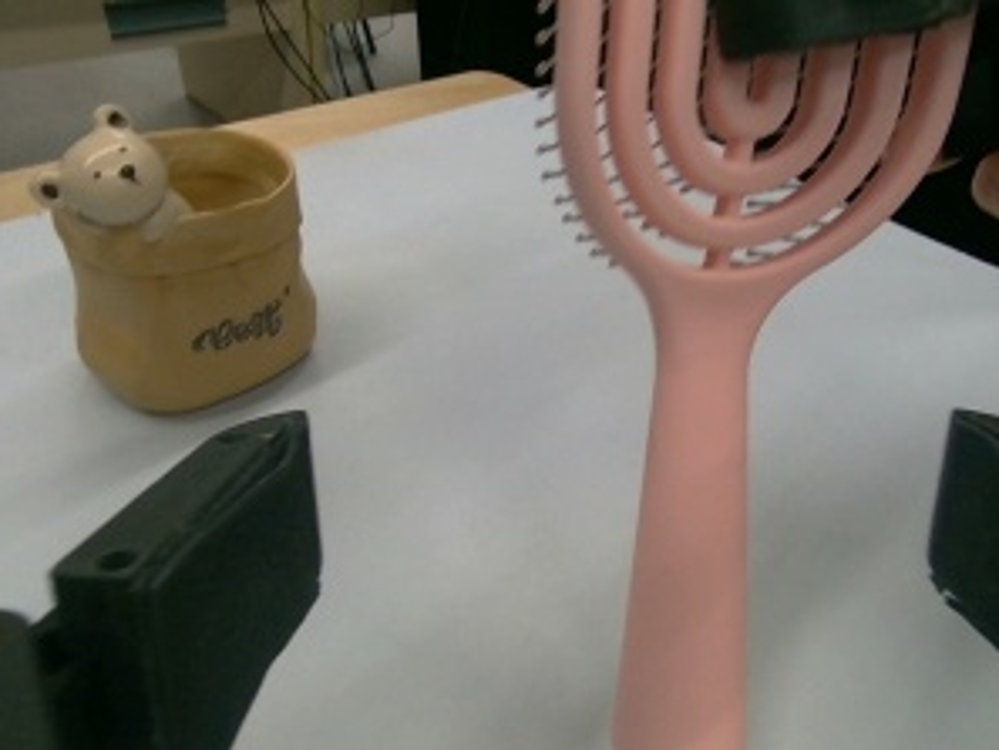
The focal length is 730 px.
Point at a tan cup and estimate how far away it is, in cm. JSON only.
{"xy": [196, 304], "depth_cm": 24.0}
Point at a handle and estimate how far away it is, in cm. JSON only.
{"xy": [681, 707], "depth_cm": 14.7}
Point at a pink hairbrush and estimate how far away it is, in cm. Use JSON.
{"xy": [745, 159], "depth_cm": 12.3}
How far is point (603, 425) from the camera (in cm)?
29.3
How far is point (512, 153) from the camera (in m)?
0.477
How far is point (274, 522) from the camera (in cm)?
8.3
